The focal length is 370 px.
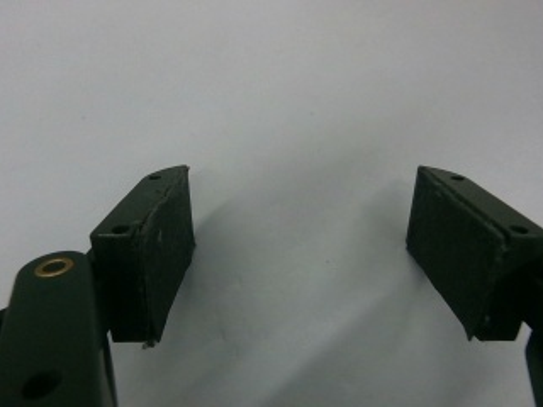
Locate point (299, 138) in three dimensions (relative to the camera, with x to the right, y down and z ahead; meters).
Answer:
(0.010, -0.022, 0.125)

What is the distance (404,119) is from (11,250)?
13.3cm

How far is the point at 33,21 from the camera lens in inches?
5.90

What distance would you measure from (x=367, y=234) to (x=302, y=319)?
32mm

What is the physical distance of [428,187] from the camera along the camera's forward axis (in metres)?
0.088

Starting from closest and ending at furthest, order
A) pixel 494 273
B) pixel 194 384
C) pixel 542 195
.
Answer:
1. pixel 494 273
2. pixel 194 384
3. pixel 542 195

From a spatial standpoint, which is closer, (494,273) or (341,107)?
(494,273)

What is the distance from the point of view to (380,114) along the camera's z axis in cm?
12.9

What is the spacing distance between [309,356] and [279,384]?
1.0cm

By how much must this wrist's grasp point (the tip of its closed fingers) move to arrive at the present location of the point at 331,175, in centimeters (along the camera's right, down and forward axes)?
(0.8, -1.1, 0.7)

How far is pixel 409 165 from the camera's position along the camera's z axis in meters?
0.120

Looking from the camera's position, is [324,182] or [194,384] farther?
[324,182]

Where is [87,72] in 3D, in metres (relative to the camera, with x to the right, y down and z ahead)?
(-0.069, -0.049, 0.138)

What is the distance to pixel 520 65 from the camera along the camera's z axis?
13.8 centimetres

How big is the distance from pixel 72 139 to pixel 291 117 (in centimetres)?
7.5

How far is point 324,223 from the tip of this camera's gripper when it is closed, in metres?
0.006

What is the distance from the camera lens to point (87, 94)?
134 mm

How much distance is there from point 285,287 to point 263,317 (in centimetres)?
1.0

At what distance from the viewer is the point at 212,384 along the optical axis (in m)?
0.094

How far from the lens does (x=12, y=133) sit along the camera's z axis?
12.7 cm

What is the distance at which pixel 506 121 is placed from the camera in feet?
0.416

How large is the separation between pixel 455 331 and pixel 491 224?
0.045 metres

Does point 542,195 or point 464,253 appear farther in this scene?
point 542,195

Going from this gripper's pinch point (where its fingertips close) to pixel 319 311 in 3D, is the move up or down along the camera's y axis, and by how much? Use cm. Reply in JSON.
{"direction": "down", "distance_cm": 2.8}

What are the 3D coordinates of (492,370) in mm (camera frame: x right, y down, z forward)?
(57, 43, 94)

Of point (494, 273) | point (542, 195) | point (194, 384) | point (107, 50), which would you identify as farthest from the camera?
point (107, 50)

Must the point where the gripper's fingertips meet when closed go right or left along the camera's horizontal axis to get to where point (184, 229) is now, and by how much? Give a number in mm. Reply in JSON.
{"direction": "left", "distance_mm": 34}
